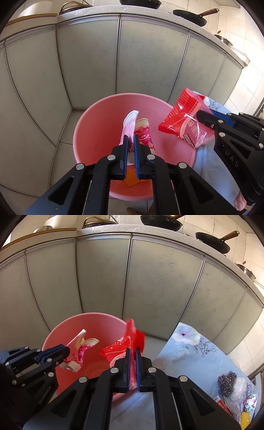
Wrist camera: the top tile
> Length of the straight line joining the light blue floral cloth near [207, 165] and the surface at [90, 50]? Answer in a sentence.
distance from the light blue floral cloth near [207, 165] to the surface at [90, 50] is roughly 0.672 m
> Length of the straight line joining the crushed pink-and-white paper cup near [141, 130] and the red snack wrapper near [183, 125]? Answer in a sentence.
distance from the crushed pink-and-white paper cup near [141, 130] to the red snack wrapper near [183, 125] is roughly 0.068 m
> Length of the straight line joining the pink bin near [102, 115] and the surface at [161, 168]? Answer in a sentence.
distance from the pink bin near [102, 115] to the surface at [161, 168] is roughly 0.192 m
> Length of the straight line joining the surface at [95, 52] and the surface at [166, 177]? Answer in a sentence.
distance from the surface at [95, 52] to the surface at [166, 177] is roughly 0.613 m
